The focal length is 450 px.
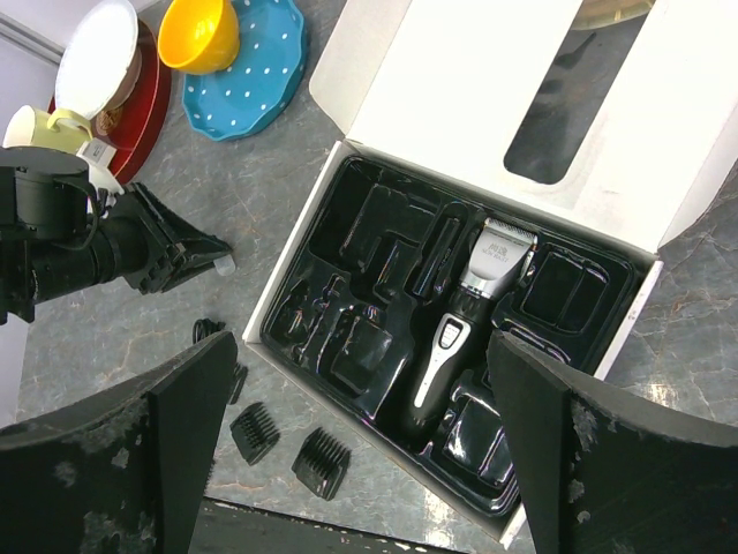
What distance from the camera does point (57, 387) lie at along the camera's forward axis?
0.663m

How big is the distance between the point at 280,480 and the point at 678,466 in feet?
1.451

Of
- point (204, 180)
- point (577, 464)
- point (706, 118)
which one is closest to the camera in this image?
point (577, 464)

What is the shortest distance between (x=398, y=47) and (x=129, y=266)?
315 mm

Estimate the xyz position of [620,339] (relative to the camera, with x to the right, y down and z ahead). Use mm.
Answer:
(155, 37, 273)

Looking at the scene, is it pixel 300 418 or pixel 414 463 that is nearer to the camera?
pixel 414 463

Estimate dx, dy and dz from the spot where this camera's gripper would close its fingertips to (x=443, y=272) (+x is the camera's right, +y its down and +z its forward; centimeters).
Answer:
(6.1, -2.5, 20.0)

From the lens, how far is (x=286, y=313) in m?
0.411

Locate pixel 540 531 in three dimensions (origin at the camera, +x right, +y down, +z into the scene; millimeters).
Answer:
(42, 61, 107)

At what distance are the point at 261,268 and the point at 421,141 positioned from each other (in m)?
0.238

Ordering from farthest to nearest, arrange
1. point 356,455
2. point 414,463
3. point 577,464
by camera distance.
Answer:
point 356,455, point 414,463, point 577,464

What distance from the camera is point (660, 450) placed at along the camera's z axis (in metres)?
0.063

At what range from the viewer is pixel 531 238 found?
333 mm

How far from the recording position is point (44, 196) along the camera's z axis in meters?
0.334

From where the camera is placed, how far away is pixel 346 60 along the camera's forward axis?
36.9 centimetres

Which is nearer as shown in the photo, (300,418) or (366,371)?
(366,371)

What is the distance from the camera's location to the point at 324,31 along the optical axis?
1.699ft

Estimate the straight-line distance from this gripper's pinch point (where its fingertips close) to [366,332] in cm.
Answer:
23.3

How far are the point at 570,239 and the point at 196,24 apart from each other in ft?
1.723

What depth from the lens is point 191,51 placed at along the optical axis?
565mm

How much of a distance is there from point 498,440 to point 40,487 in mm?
301

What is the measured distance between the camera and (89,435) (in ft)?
0.237

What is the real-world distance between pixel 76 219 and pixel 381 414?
29.3 cm

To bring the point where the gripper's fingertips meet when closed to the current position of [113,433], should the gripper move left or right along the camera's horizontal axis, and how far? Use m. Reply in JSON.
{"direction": "left", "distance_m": 0.043}

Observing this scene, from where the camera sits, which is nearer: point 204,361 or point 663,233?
point 204,361

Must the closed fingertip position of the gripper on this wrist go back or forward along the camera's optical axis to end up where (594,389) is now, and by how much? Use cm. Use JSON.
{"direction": "back", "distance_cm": 5.6}

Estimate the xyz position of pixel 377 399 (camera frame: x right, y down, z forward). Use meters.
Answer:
(0.008, 0.095, 0.354)
